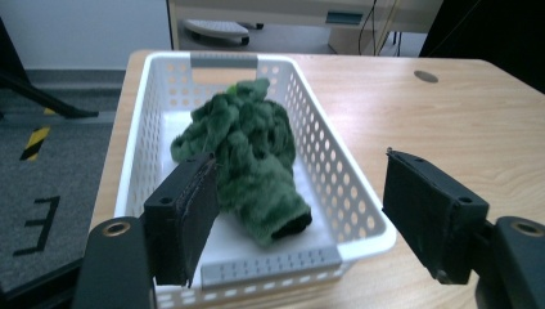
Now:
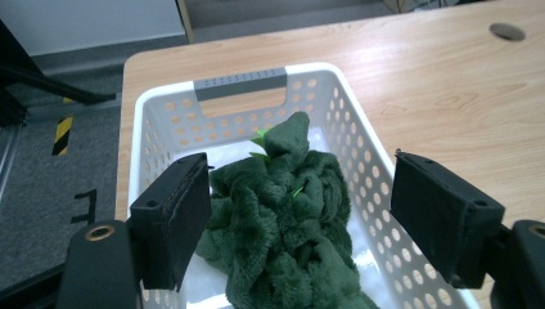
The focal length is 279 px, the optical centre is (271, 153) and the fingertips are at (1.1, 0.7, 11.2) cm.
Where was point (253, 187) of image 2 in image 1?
[227, 107]
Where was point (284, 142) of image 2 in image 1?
[250, 86]
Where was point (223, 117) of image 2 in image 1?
[206, 86]
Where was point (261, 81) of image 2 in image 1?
[239, 62]
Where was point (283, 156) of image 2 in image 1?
[248, 93]
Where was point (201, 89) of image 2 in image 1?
[195, 59]
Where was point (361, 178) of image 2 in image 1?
[309, 139]
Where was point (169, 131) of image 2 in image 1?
[164, 90]
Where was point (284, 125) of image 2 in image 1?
[252, 81]
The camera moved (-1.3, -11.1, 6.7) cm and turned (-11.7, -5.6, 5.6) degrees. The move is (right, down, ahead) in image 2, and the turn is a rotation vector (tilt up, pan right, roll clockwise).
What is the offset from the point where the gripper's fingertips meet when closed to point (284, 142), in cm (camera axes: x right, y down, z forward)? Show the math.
Match in image 1: (250, 86)
Lens distortion: small
With the camera's turn undone = (250, 86) rotated by (11.7, 5.6, -5.6) degrees = (267, 23)
Parallax in y = 23 - 142 = -119 px
Pixels from centre = 23 - 153 = -130 px
Depth = (focal length × move down - pixels from centre × move ahead) / parallax = (279 × (-11.1) - (-130) × 6.7) / (-119) = (-3096.9 - (-871)) / (-119) = -2225.9 / (-119) = 18.7 cm
Right of the camera = (x - centre x) × depth / focal length = (284 - 271) × 18.7 / 279 = 0.9 cm
Down from the camera = (y - centre y) × depth / focal length = (142 - 153) × 18.7 / 279 = -0.7 cm
From the fingertips = (right, down, depth) - fingertips = (0.9, -0.7, 18.7) - (1.1, 0.7, 11.2) = (-0.2, -1.4, 7.5) cm
If I closed now, would that point be between the fingertips? no
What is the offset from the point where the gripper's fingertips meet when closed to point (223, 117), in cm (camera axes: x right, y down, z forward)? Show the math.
Match in image 1: (206, 86)
Lens distortion: small
With the camera's turn undone = (206, 86) rotated by (11.7, 5.6, -5.6) degrees = (221, 30)
Parallax in y = 30 - 117 = -87 px
Pixels from centre = 30 - 153 = -123 px
Depth = (focal length × move down - pixels from centre × move ahead) / parallax = (279 × (-11.1) - (-123) × 6.7) / (-87) = (-3096.9 - (-824.1)) / (-87) = -2272.8 / (-87) = 26.1 cm
Right of the camera = (x - centre x) × depth / focal length = (223 - 271) × 26.1 / 279 = -4.5 cm
Down from the camera = (y - centre y) × depth / focal length = (117 - 153) × 26.1 / 279 = -3.4 cm
From the fingertips = (right, down, depth) - fingertips = (-4.5, -3.4, 26.1) - (1.1, 0.7, 11.2) = (-5.6, -4.1, 14.9) cm
If I closed now, would that point be between the fingertips? no
